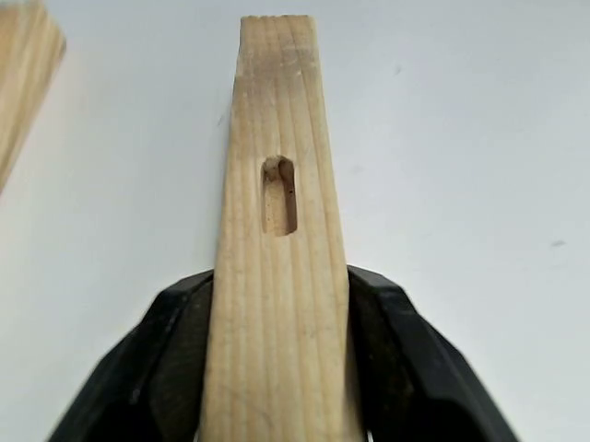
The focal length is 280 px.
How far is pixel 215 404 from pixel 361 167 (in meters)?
0.112

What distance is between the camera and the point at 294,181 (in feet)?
0.310

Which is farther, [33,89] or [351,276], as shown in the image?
[33,89]

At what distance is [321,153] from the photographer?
101 millimetres

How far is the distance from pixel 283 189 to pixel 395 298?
0.173 feet

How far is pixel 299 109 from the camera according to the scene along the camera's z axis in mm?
109

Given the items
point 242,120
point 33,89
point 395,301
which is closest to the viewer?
point 395,301

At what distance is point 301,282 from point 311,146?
0.168ft

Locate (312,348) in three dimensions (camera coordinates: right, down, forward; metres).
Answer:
(0.005, 0.027, 0.072)

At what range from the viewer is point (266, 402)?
0.223 ft

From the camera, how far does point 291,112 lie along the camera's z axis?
108 mm

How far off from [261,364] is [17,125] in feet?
0.650

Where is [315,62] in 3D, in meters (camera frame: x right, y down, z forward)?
(0.010, -0.078, 0.120)

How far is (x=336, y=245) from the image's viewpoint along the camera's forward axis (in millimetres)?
87

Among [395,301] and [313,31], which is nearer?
[395,301]

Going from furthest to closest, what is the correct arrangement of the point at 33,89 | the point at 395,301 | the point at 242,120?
1. the point at 33,89
2. the point at 242,120
3. the point at 395,301

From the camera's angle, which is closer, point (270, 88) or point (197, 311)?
point (197, 311)

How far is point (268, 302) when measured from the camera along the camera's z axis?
0.253 feet

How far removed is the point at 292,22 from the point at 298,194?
0.095 meters

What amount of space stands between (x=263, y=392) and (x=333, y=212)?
5.6cm

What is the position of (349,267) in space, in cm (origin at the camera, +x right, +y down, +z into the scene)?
(1.9, 0.8, 9.0)

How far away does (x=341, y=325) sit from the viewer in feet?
0.247

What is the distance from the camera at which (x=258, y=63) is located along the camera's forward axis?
0.118 m
